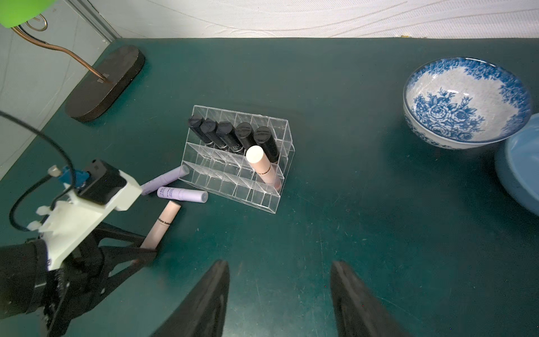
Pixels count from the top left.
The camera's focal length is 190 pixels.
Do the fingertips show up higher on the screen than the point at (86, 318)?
Yes.
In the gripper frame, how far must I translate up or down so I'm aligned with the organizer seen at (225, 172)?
It's 5.7 centimetres down in the gripper's frame.
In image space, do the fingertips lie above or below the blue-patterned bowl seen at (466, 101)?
The fingertips appear below the blue-patterned bowl seen at (466, 101) in the 2D image.
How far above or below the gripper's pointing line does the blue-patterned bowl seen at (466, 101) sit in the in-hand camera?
Around 4.7 centimetres up, I think.
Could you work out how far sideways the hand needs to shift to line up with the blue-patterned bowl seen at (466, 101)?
25.0 centimetres right.
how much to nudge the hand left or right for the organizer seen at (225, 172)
From here, 8.1 centimetres left.
